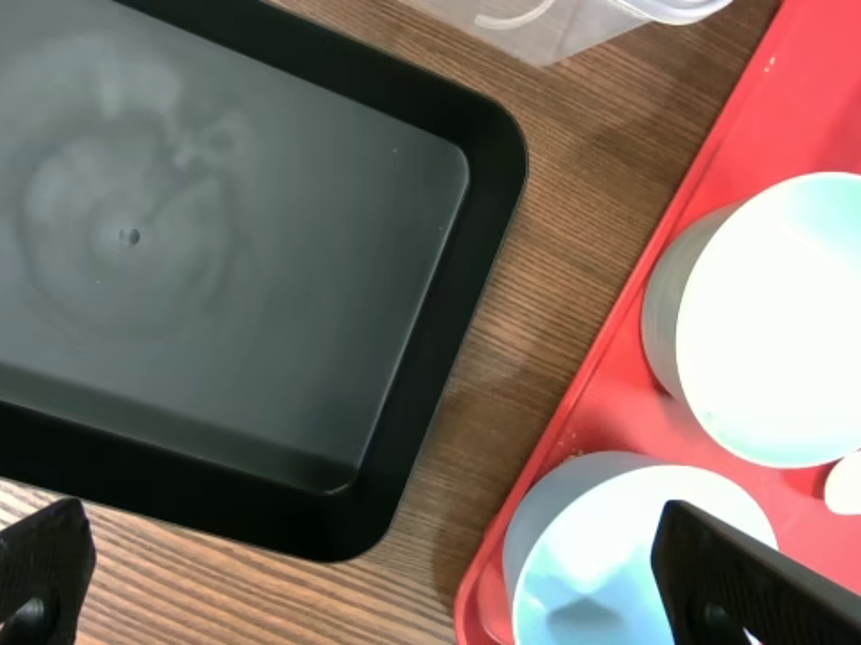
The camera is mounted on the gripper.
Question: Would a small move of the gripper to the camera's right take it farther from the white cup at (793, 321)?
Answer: no

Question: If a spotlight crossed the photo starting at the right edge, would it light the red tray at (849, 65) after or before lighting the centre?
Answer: before

